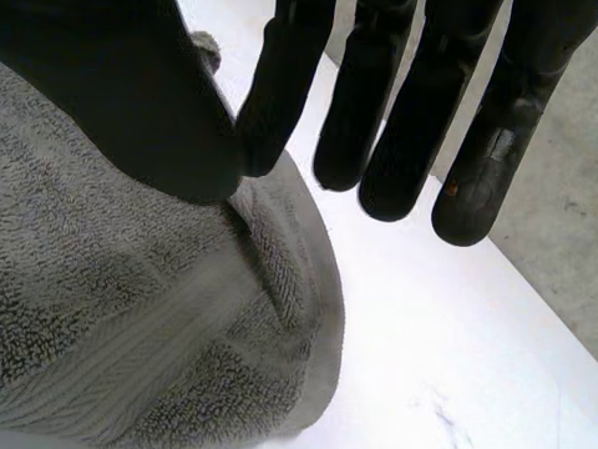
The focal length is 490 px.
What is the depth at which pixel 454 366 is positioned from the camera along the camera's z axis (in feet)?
1.253

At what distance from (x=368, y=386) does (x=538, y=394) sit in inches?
9.66

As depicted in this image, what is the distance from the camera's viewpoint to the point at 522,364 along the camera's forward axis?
0.469 m

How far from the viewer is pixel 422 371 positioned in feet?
1.147

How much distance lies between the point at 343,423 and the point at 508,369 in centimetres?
24.4

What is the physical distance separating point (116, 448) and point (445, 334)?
11.42 inches

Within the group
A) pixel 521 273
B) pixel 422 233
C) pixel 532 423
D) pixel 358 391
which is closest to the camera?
pixel 358 391

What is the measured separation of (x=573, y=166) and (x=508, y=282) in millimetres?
165

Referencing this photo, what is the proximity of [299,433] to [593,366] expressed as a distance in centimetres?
53.9

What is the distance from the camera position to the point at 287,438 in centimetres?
24.0

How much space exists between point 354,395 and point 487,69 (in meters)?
0.487

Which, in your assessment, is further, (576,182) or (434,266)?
(576,182)

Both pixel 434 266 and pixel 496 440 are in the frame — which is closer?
pixel 496 440

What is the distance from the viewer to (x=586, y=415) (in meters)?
0.496

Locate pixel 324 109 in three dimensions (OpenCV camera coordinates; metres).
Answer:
(0.029, -0.130, 0.558)

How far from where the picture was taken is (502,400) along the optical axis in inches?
15.59

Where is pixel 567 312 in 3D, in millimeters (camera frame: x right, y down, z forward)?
(361, 118, 646)

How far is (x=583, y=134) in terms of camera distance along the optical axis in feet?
1.917

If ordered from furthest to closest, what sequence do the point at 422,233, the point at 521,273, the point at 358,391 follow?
the point at 521,273 → the point at 422,233 → the point at 358,391

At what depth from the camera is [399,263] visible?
0.432m

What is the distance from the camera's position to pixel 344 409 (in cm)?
27.6

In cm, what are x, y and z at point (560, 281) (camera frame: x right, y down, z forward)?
(34.8, 7.6, 64.0)

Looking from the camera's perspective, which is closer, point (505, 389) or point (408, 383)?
point (408, 383)
